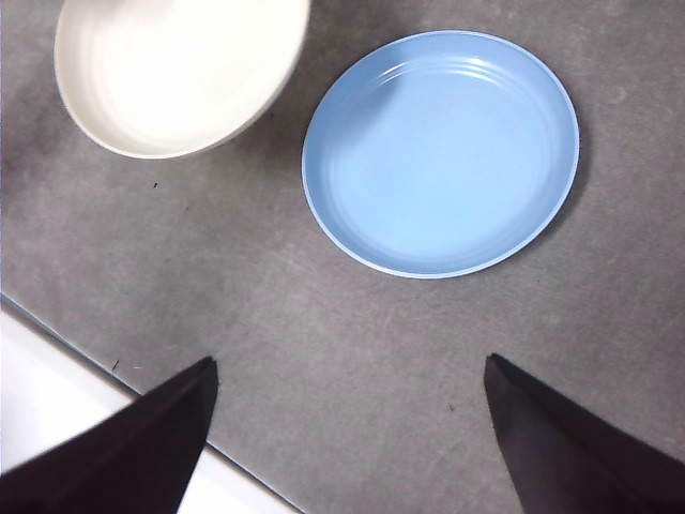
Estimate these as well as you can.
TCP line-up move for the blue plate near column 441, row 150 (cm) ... 7 to the right; 1 up
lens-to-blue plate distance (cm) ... 38
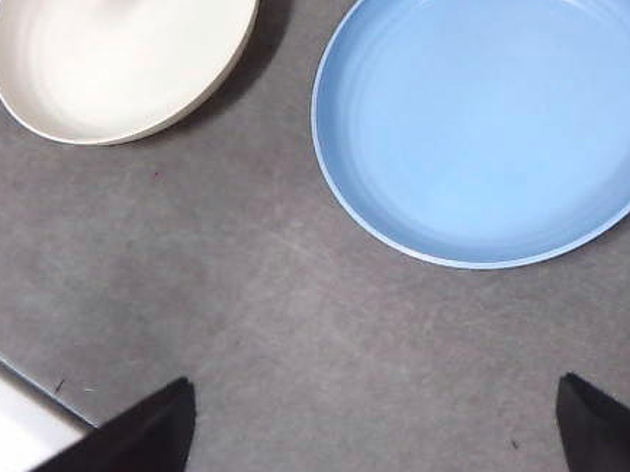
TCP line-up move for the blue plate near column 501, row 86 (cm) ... 7 to the right; 2 up
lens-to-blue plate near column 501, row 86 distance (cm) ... 38
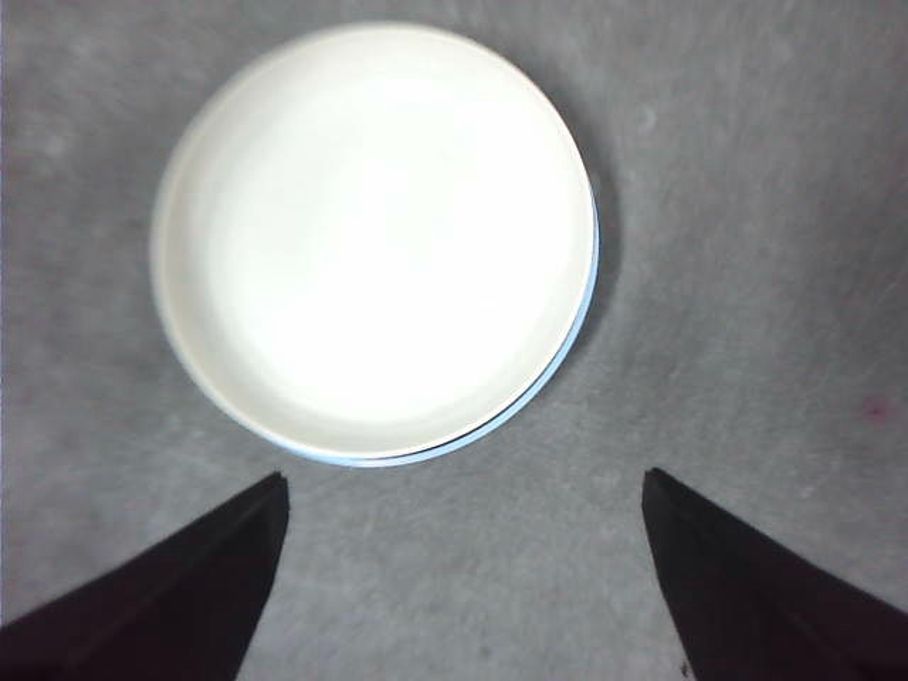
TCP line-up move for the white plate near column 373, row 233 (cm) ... 5 to the left; 0 up
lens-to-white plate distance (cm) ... 33
